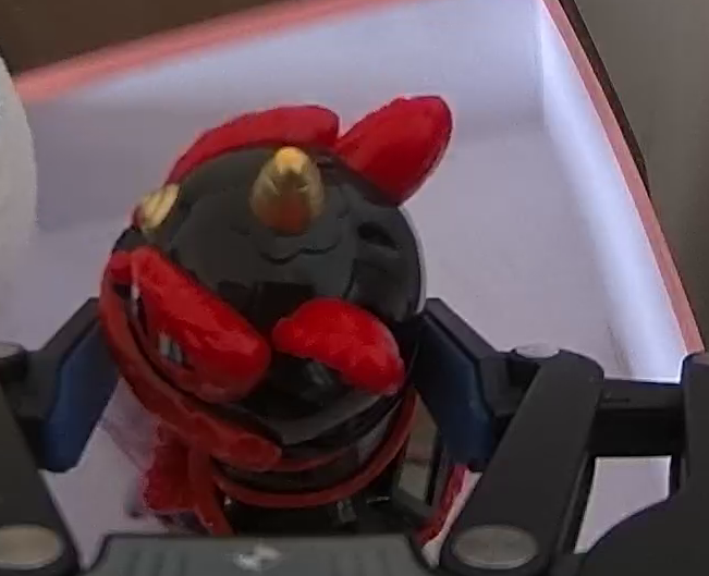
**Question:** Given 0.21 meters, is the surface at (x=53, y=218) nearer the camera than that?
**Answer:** no

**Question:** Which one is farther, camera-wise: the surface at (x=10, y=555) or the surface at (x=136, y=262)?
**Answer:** the surface at (x=136, y=262)

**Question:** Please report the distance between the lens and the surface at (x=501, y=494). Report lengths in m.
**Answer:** roughly 0.073 meters

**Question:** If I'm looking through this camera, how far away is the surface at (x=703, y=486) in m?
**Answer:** roughly 0.069 meters

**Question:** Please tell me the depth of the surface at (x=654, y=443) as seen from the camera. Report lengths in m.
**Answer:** roughly 0.093 meters

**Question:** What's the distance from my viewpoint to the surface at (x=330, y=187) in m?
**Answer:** roughly 0.112 meters

